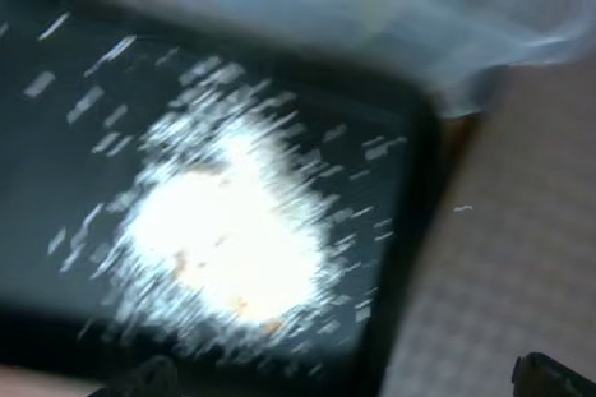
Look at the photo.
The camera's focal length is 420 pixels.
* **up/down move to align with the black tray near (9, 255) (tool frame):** 0.041m down.
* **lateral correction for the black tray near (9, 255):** Left.
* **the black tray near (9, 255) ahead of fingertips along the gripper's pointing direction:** 0.127m.
